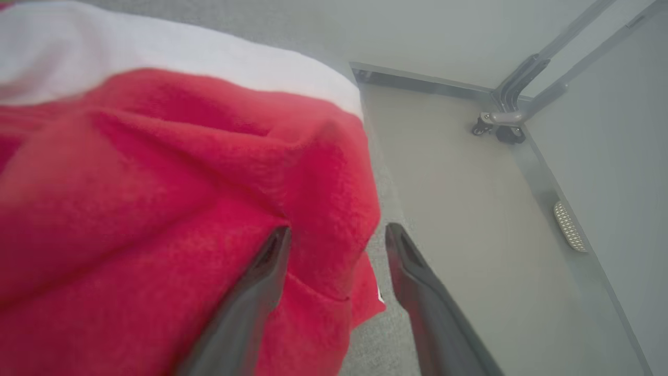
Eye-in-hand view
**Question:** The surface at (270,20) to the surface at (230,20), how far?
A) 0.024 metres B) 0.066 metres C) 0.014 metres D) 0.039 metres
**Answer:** D

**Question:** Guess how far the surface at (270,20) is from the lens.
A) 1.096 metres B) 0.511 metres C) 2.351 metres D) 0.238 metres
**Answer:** D

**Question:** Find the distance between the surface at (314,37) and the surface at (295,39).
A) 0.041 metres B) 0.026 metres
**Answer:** B

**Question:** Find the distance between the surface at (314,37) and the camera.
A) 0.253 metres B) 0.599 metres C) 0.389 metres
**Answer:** A

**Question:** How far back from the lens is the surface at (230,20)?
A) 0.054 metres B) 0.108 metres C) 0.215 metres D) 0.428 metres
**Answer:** C

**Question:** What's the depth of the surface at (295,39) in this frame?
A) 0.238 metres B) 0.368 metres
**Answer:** A

